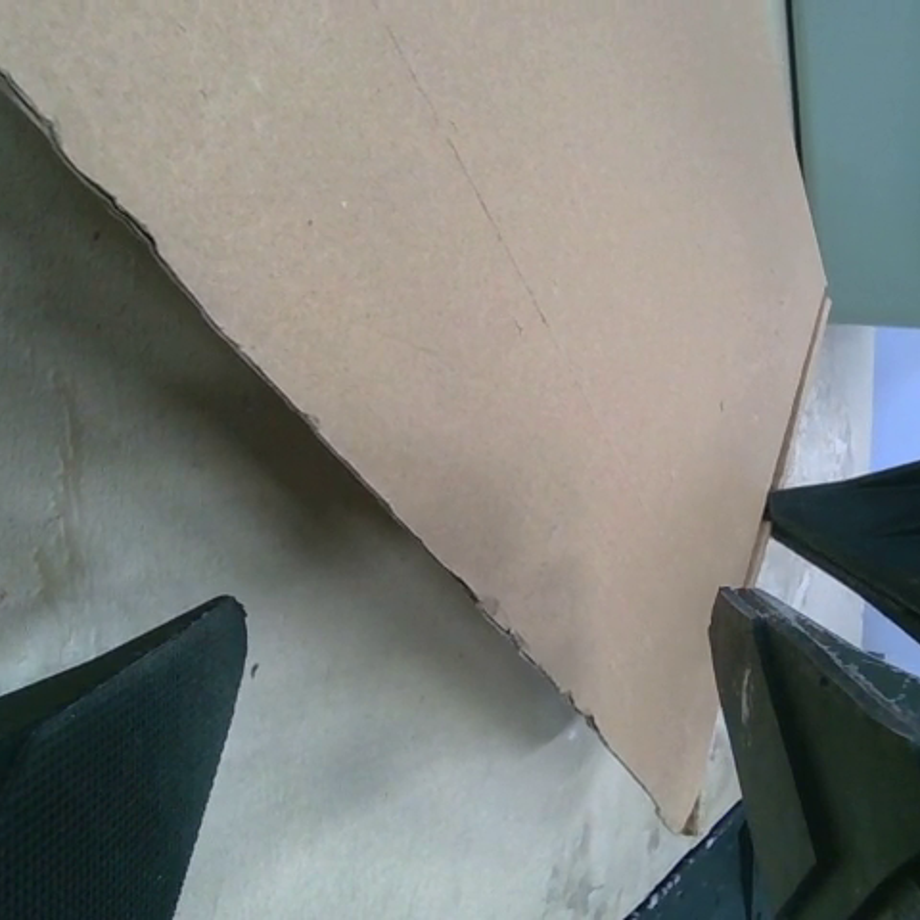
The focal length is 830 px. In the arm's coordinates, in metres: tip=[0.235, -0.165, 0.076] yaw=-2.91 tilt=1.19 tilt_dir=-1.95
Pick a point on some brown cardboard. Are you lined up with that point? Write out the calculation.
Brown cardboard: pixel (462, 196)
Going straight down, the gripper lands at: (248, 575)
Error right in the image ≈ -0.002 m
Error up in the image ≈ 0.074 m
Image right, in the arm's axes = (cos(yaw), sin(yaw)) = (cos(-2.91), sin(-2.91)) = (-0.973, -0.230)
Image up, in the arm's axes = (-sin(yaw), cos(yaw)) = (0.230, -0.973)
Move = error right × image right + error up × image up = -0.002 × (-0.973, -0.230) + 0.074 × (0.230, -0.973) = (0.019, -0.072) m
Target = tip + move = (0.235, -0.165) + (0.019, -0.072) = (0.254, -0.237) m
Length of the move = √(0.019² + (-0.072)²) = 0.074 m
Lined up (within 0.02 m)? 0.074 ≥ 0.02, so no
